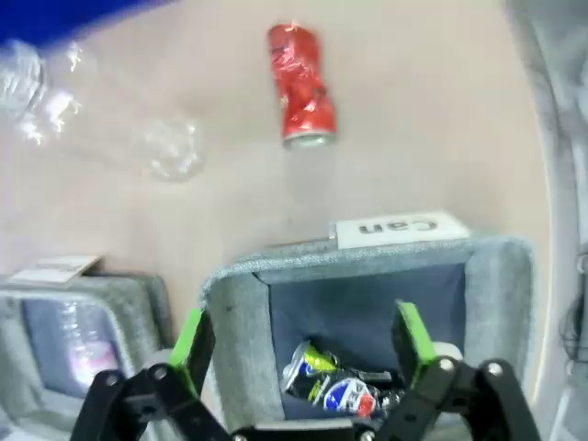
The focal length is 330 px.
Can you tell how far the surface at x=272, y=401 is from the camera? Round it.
13 in.
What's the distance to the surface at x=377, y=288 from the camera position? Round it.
13 in.
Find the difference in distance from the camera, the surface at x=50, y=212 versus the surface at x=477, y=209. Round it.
2 in.
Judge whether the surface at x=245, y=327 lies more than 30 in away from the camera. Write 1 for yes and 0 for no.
0
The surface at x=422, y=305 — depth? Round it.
12 in.
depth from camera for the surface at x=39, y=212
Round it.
15 in.
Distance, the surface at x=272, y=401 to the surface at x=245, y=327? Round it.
4 in.
